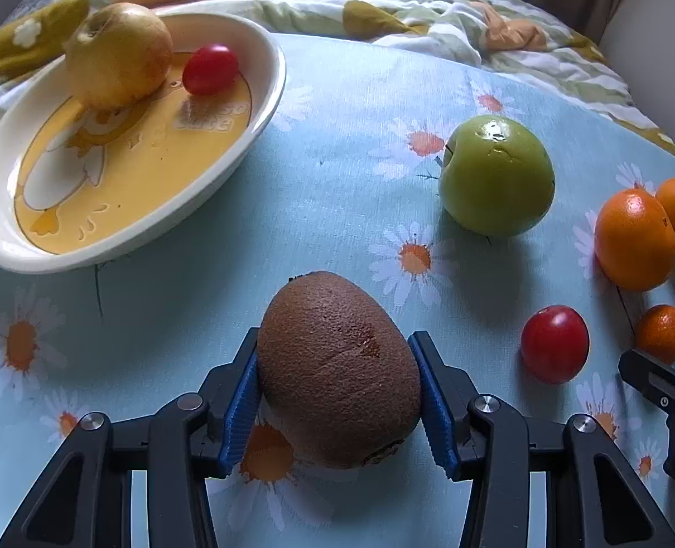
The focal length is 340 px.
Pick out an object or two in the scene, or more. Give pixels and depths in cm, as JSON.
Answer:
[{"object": "brown kiwi", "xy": [340, 369], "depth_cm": 9.0}, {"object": "cherry tomato", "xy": [210, 69], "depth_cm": 15.5}, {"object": "yellow apple", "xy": [119, 56], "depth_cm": 12.9}, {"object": "green apple", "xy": [497, 175], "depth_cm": 11.7}, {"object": "red tomato", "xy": [555, 344], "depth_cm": 11.2}]

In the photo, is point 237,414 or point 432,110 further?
point 432,110

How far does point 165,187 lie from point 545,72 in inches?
31.51

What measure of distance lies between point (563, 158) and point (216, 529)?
0.28m

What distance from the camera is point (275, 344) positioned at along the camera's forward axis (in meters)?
0.10

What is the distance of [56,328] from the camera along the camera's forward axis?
0.394 ft

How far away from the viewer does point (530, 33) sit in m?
0.58

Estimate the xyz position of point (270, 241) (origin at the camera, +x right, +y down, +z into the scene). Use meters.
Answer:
(-0.029, -0.014, 0.146)

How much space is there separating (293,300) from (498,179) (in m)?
0.09

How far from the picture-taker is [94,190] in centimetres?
14.3

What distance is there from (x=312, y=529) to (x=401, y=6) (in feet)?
2.89

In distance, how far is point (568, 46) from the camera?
2.062 feet

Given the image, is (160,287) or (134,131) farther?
(134,131)

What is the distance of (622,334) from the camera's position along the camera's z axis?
0.457 ft

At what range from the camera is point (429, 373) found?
96 millimetres

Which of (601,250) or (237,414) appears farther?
(601,250)

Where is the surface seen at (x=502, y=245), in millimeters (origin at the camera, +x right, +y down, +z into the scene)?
(81, -13, 154)

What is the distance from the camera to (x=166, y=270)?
13.7 cm
